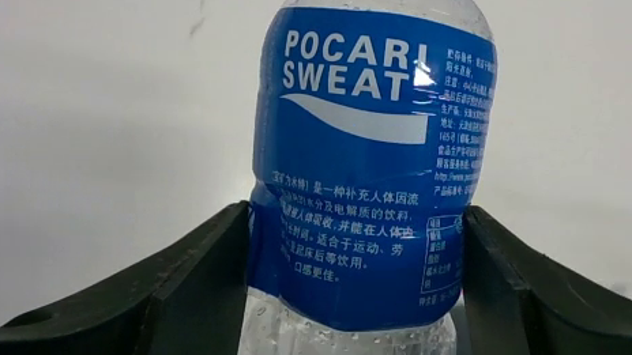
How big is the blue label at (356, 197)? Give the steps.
Physical size ≈ 7.1 cm
Edge pixels: (335, 328), (387, 14)
Size in the image = √((387 − 335)² + (328 − 14)²) = 318 px
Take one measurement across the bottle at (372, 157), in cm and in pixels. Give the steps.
Physical size ≈ 5.5 cm
Edge pixels: (255, 146), (479, 168)
Size in the image = √((479 − 255)² + (168 − 146)²) = 225 px
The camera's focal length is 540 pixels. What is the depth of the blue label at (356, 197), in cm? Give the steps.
Depth = focal length × physical size ÷ size in the image = 540 × 7.1 ÷ 318 = 12.1 cm
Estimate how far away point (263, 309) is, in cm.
13.0
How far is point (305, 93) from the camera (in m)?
0.119
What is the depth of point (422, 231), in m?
0.122
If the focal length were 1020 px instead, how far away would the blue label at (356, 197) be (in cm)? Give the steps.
Depth = focal length × physical size ÷ size in the image = 1020 × 7.1 ÷ 318 = 22.8 cm
